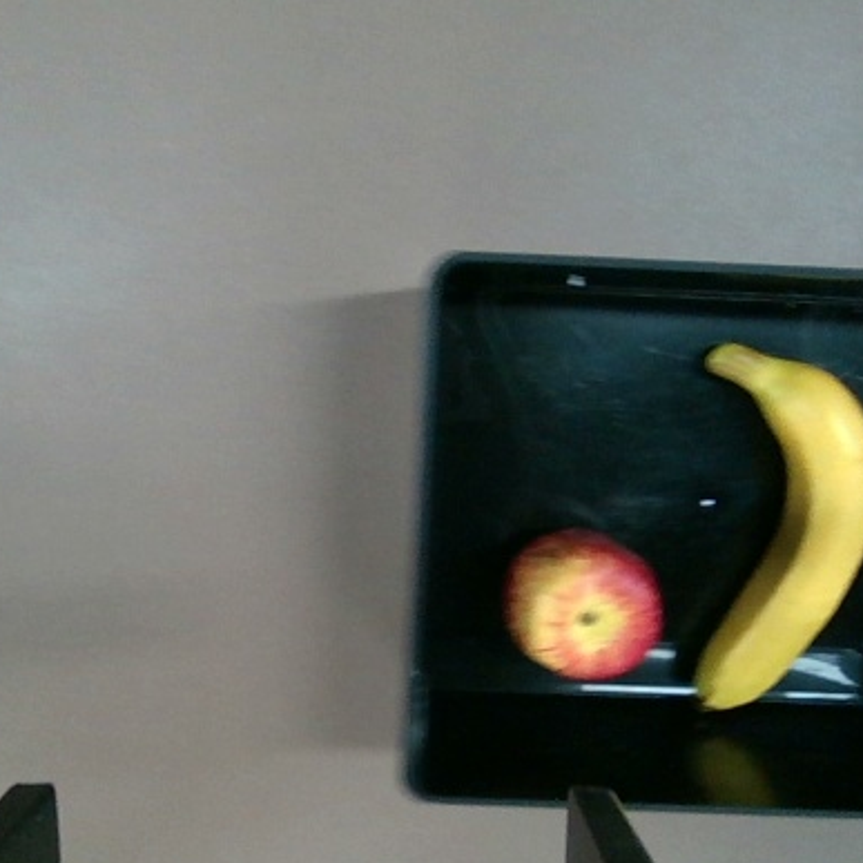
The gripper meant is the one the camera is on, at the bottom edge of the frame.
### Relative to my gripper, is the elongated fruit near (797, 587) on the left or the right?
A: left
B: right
B

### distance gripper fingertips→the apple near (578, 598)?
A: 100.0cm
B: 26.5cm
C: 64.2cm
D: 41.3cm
B

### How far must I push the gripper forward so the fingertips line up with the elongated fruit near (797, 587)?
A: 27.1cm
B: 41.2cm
A

